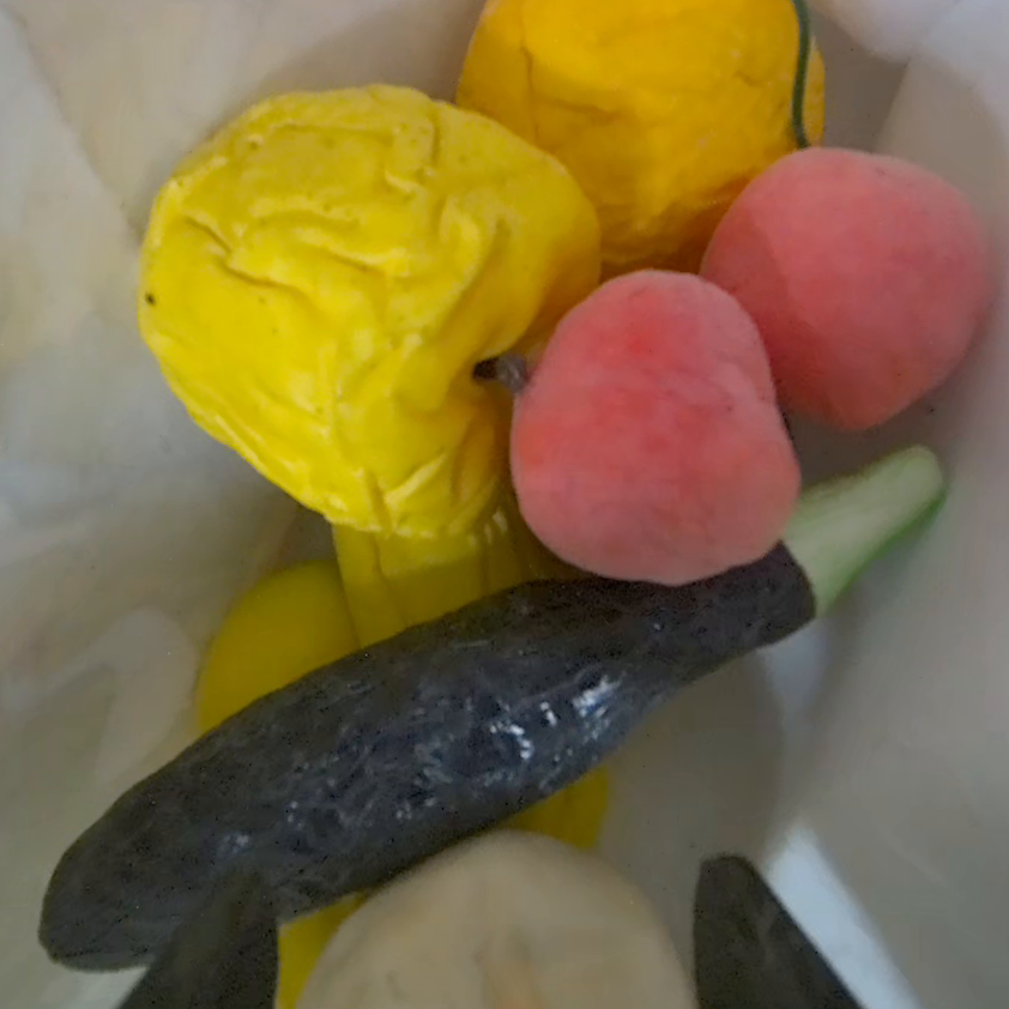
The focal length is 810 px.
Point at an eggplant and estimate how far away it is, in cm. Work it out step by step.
Pixel: (467, 716)
Edges: (39, 931), (941, 480)
Apparent size = sqrt((941 - 39)**2 + (931 - 480)**2) = 1008 px
True size ~ 16.5 cm
Distance = focal length * true size / apparent size = 810 * 16.5 / 1008 = 13.3 cm
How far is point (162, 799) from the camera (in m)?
0.142
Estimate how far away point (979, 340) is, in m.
0.123
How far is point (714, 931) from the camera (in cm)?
8.7
